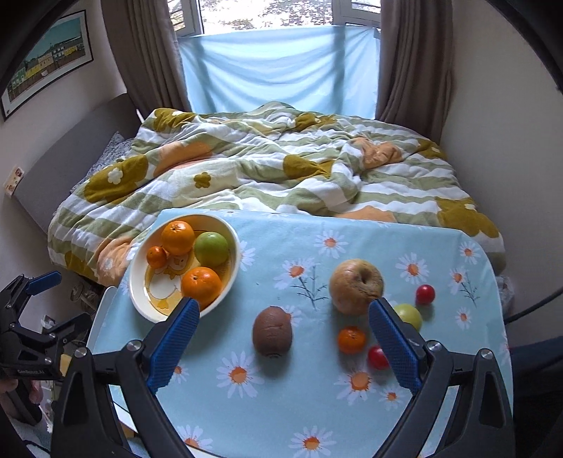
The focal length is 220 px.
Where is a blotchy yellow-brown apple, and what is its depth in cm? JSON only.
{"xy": [355, 290], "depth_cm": 22.9}
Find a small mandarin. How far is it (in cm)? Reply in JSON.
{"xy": [351, 339], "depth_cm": 22.5}
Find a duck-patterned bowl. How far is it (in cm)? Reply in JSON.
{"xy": [138, 267], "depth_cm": 30.8}
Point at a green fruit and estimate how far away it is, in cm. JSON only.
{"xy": [410, 315], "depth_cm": 21.4}
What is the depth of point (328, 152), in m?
0.817
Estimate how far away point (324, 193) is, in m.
0.574
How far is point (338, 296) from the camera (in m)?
0.240
